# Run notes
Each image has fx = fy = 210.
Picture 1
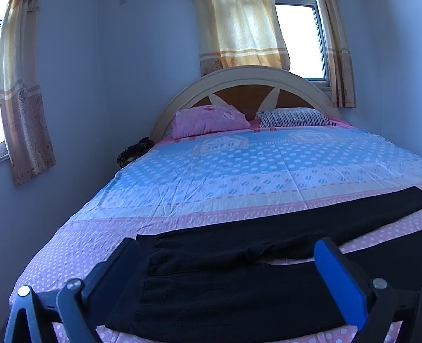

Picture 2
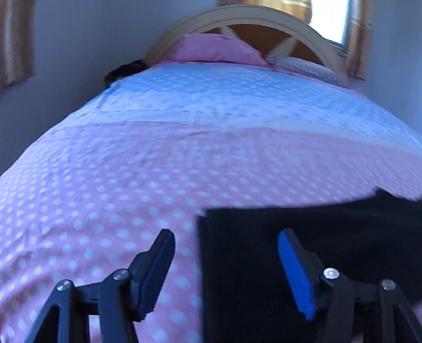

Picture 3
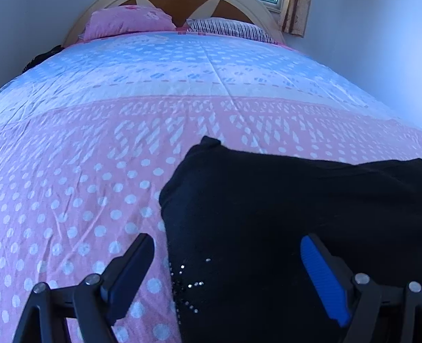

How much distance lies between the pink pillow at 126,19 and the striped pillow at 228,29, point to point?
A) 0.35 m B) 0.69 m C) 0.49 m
B

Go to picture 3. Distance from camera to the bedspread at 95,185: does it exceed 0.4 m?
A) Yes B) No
B

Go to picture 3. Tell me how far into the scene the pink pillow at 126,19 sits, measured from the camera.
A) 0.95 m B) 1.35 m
A

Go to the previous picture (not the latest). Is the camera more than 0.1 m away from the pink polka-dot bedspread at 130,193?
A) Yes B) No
A

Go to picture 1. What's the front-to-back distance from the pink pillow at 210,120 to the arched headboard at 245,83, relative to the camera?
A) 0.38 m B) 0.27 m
B

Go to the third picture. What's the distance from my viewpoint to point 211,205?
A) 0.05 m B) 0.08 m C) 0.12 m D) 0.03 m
C

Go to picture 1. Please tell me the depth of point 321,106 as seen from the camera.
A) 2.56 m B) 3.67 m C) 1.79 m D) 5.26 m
C

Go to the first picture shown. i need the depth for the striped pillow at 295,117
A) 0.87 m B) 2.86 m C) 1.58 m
C

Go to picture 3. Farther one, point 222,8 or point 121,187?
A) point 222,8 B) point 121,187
A

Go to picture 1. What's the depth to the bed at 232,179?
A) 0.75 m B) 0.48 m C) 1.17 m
A

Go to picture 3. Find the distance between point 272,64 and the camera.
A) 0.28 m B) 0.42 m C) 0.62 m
C

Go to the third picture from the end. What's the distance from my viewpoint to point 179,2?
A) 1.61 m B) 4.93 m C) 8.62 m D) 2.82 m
A

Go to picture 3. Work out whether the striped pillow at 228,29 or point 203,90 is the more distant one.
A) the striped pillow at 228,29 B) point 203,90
A

